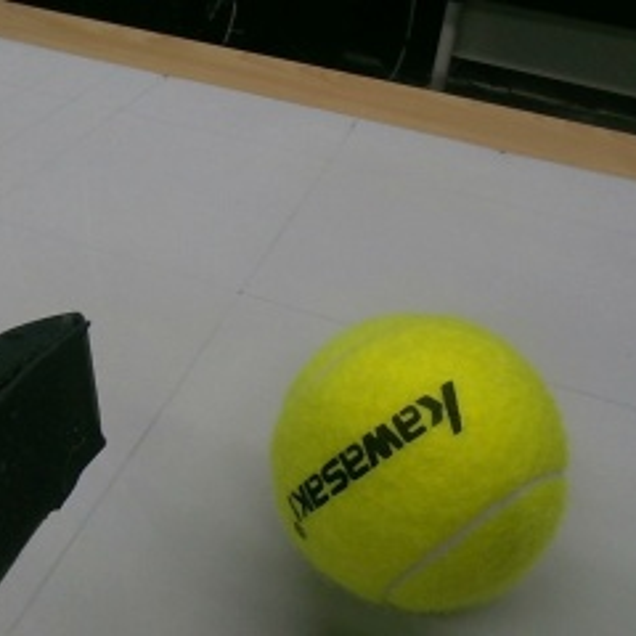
How wide should I open the fingers to get around the ball @ [420, 459] (millimeters)? Answer in JSON. Answer: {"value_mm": 62}
